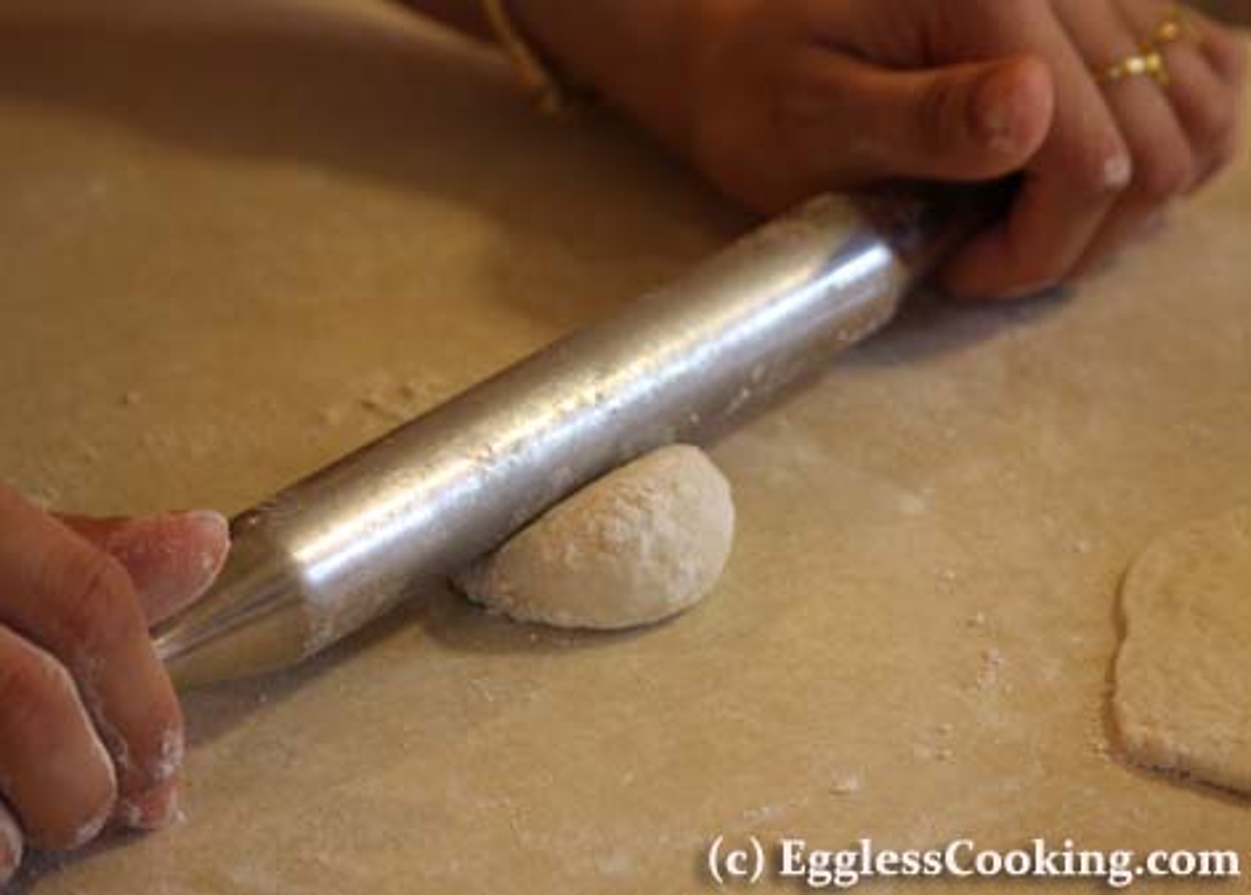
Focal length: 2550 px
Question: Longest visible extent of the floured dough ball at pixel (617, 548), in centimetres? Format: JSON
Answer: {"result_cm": 6.5}

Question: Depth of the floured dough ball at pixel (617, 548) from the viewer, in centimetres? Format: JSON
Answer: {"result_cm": 60.4}

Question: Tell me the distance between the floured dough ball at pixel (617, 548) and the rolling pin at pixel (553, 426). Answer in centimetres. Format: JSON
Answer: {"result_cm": 3.5}

